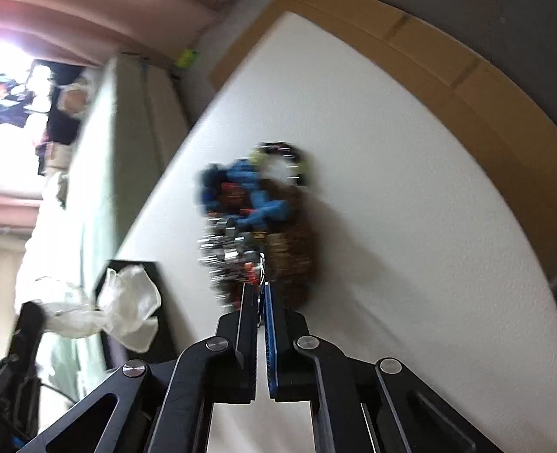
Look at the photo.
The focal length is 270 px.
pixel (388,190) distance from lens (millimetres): 120
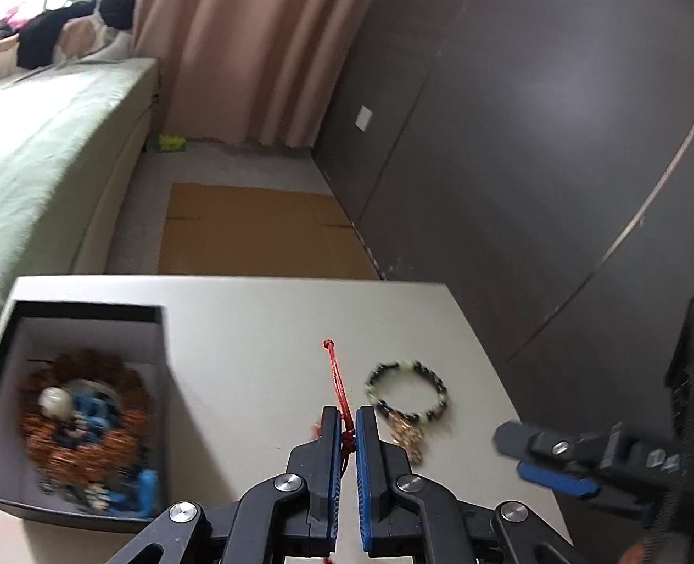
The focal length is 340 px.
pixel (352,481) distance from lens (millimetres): 184
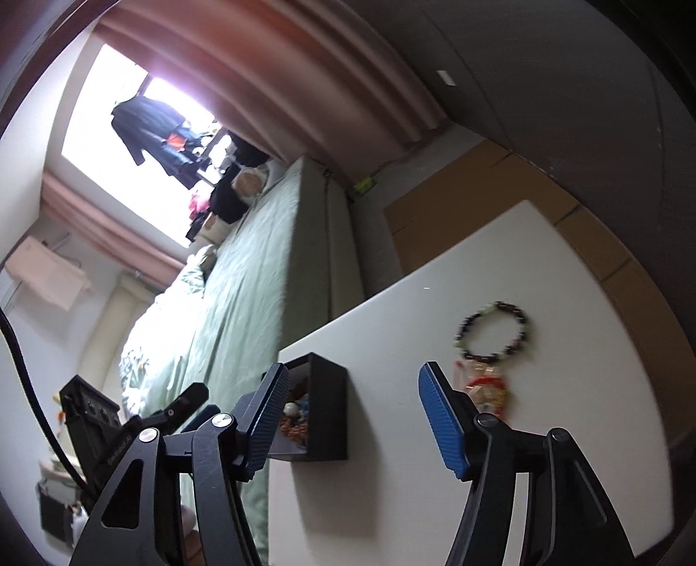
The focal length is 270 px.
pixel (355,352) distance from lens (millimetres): 325
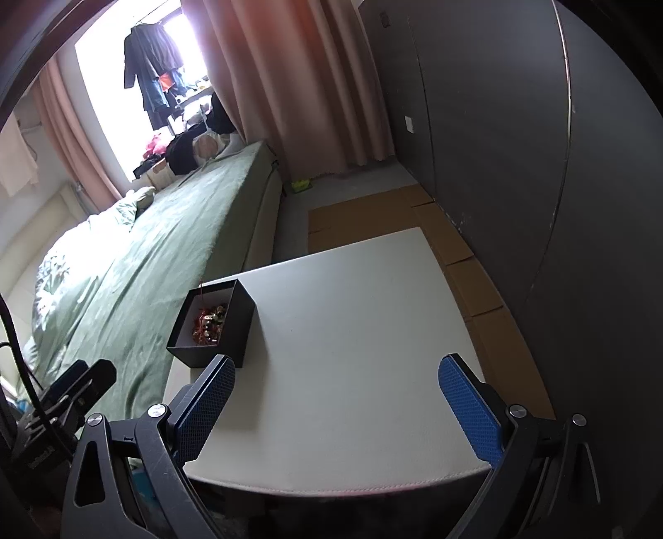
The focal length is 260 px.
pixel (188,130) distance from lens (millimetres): 1407
